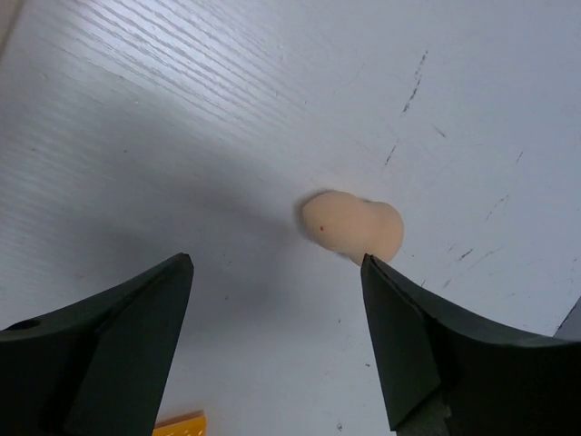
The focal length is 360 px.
- is it lined up with the peach egg-shaped sponge within 0.031 m or not
- No
